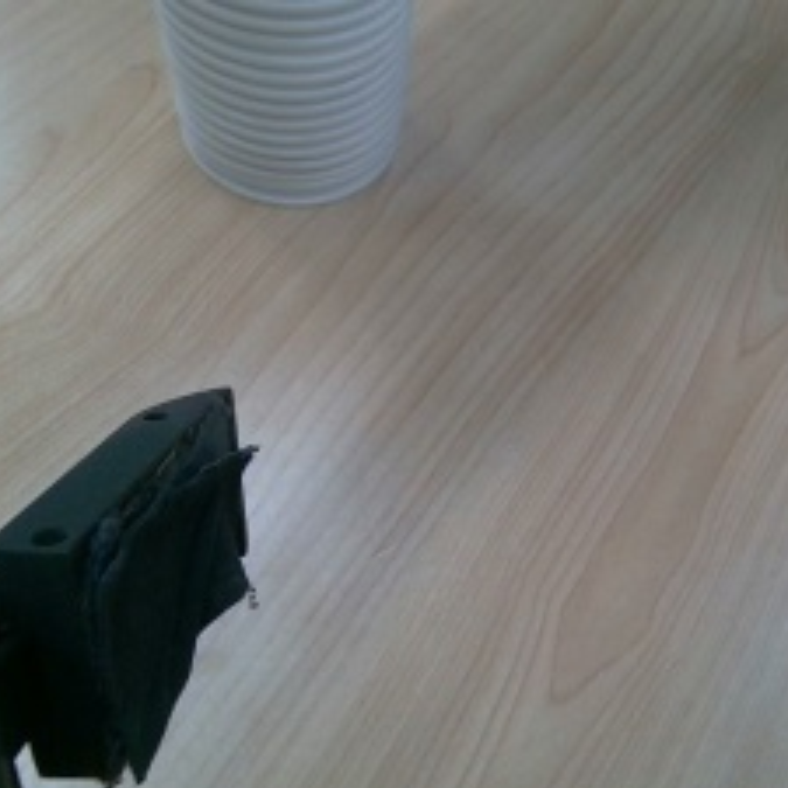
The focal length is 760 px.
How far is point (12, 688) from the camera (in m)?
0.064
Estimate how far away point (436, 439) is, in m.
0.215
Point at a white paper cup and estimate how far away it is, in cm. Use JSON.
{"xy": [285, 64], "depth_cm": 19.5}
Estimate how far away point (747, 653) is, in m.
0.202
